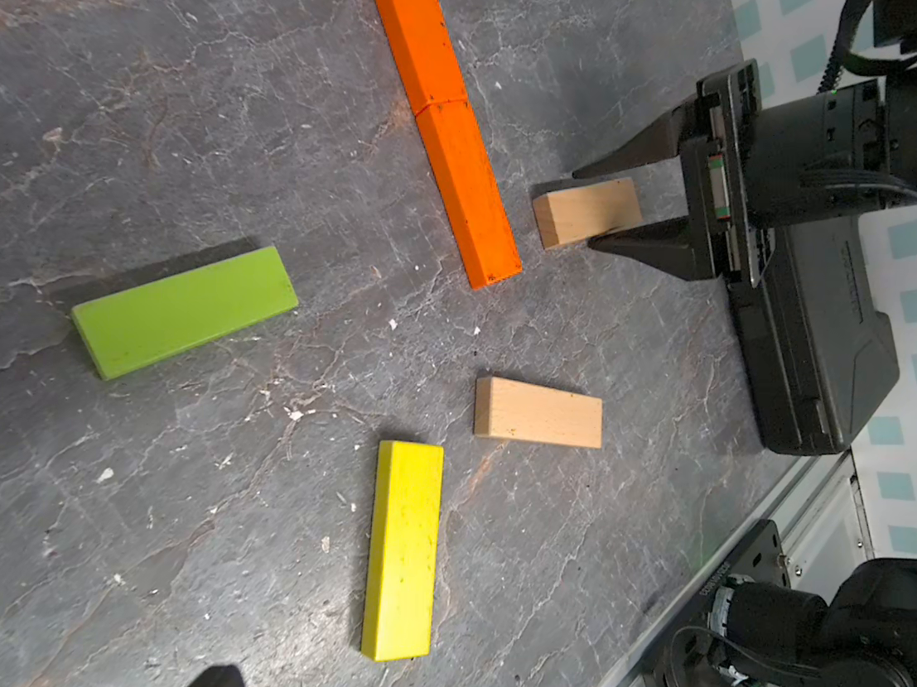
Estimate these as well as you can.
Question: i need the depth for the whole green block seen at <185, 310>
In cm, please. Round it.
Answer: About 20 centimeters.

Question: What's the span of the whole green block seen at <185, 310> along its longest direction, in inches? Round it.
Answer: 3 inches, roughly.

